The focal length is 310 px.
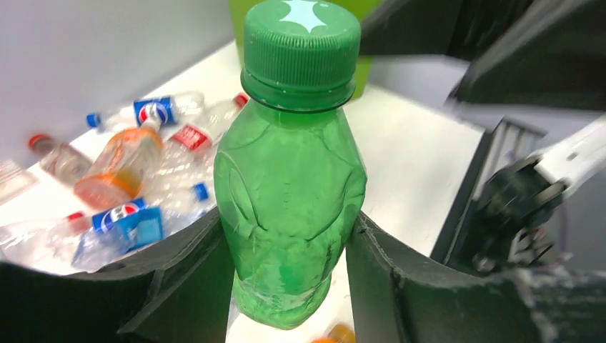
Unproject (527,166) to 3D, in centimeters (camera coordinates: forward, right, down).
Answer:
(42.5, 31.5, -1.3)

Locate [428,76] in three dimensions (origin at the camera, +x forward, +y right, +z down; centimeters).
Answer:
(73.8, 30.5, -23.8)

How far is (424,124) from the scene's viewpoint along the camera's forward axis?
697mm

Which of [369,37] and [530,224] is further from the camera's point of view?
[530,224]

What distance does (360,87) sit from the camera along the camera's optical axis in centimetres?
72.0

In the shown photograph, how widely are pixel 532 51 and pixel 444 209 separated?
496mm

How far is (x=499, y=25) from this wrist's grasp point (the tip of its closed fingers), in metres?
0.16

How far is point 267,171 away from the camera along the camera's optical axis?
86 millimetres

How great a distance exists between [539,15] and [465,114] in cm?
70.6

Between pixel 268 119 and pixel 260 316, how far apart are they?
0.306 ft

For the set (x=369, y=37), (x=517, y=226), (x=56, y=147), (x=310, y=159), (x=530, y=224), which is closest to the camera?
(x=310, y=159)

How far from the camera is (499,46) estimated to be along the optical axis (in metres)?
0.11

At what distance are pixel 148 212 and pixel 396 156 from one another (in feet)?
1.52

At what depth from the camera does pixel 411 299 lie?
0.180 feet

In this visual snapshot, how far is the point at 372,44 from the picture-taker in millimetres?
185

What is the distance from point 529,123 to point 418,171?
31.4cm

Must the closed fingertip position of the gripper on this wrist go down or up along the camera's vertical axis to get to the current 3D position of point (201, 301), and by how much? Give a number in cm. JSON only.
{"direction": "down", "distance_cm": 2.1}

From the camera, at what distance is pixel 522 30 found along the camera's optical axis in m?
0.11

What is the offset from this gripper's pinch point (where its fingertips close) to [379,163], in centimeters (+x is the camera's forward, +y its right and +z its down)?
(47.0, 16.2, -4.0)

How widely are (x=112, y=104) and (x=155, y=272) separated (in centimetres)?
74.1

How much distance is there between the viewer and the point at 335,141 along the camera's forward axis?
0.09 metres

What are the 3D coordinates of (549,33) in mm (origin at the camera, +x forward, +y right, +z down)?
(105, 86, -49)

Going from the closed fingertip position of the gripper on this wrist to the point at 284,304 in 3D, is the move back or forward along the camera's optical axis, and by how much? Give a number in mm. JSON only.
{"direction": "back", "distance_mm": 28}

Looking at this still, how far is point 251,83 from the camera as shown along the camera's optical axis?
0.08 m

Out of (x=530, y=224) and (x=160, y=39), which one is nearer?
(x=530, y=224)

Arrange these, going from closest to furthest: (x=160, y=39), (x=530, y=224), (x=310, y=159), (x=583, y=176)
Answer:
1. (x=310, y=159)
2. (x=583, y=176)
3. (x=530, y=224)
4. (x=160, y=39)

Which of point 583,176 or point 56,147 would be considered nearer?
point 583,176
